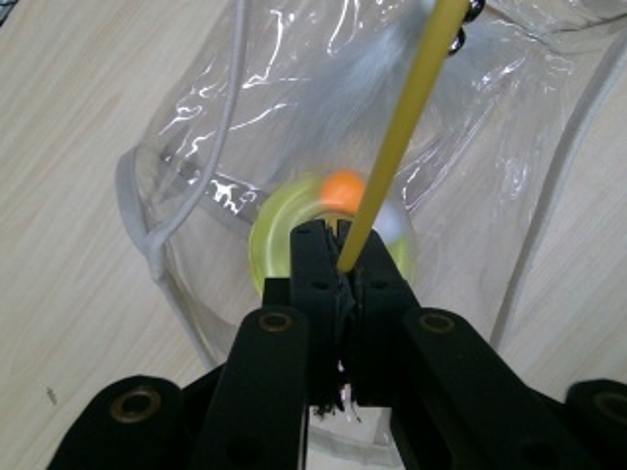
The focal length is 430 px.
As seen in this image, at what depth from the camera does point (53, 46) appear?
0.331m

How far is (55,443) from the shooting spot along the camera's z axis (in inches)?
13.73

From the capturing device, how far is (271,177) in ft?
1.074

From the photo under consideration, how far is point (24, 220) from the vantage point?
1.115ft

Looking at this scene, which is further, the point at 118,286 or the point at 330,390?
the point at 118,286

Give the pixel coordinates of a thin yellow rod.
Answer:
(398, 138)

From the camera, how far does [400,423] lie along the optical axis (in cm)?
7.9

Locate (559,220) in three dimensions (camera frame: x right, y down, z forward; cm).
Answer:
(18.0, -1.1, 31.9)

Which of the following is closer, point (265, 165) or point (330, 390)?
point (330, 390)

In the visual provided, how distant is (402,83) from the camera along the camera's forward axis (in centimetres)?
32.0

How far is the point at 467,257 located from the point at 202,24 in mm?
269

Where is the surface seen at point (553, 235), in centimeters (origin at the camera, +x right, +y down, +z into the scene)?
(17.6, 0.1, 32.0)

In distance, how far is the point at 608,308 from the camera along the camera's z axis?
320 millimetres

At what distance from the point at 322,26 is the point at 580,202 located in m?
0.231

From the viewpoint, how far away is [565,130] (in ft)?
1.036

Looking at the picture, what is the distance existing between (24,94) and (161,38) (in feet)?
0.406

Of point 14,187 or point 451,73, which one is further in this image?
point 14,187

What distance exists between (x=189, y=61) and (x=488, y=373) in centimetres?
33.0
